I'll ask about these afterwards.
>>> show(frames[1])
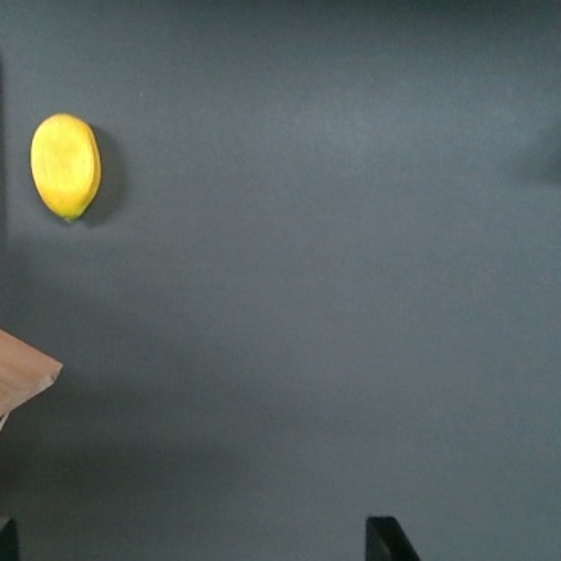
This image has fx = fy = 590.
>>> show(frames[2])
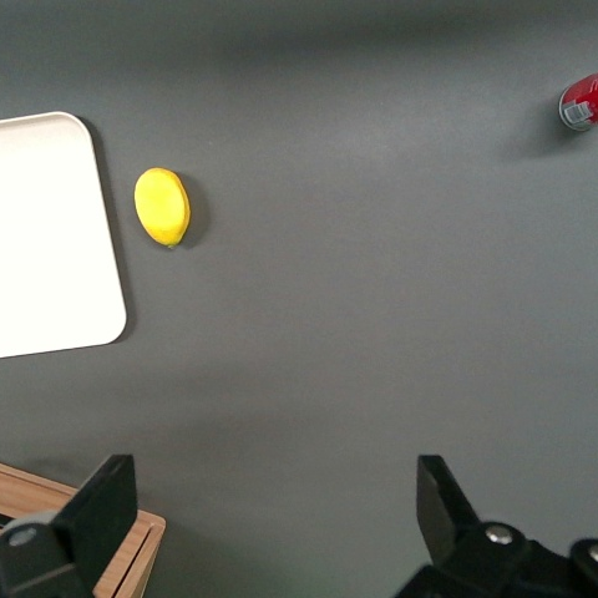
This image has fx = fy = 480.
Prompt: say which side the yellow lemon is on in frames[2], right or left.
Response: Left

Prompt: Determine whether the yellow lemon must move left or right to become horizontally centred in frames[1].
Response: Right

